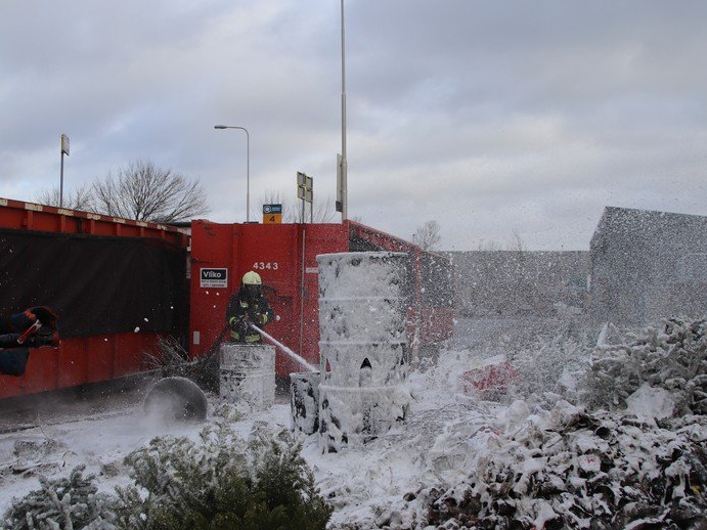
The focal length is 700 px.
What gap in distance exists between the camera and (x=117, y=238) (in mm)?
11110

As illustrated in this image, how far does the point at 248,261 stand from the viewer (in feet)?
39.3

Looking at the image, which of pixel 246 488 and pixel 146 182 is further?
pixel 146 182

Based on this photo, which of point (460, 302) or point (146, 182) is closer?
point (460, 302)

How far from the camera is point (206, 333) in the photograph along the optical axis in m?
12.1

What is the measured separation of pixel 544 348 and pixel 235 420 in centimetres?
341

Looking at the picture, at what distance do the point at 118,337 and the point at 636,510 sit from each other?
31.2 ft

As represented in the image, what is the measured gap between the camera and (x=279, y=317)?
1173 cm

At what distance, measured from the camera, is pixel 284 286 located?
11811 mm

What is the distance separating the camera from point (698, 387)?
14.0 ft

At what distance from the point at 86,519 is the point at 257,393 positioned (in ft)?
14.7

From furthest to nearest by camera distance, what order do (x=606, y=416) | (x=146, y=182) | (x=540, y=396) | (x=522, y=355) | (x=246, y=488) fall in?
(x=146, y=182)
(x=522, y=355)
(x=540, y=396)
(x=606, y=416)
(x=246, y=488)

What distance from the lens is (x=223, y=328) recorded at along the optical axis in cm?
1134

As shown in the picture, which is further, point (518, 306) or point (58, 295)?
point (518, 306)

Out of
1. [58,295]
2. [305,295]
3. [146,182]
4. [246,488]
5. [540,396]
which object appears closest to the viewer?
[246,488]

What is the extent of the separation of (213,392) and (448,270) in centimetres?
744

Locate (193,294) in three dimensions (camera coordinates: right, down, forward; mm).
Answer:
(-2758, 517, 12229)

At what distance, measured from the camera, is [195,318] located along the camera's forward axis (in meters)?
12.2

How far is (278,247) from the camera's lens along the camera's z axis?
1191cm

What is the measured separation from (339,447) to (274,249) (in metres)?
6.67

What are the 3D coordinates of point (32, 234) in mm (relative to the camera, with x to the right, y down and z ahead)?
(-4234, -386, 9449)

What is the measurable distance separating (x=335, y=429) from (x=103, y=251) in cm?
654

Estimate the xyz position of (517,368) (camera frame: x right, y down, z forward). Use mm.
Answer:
(1690, 1074, 7104)
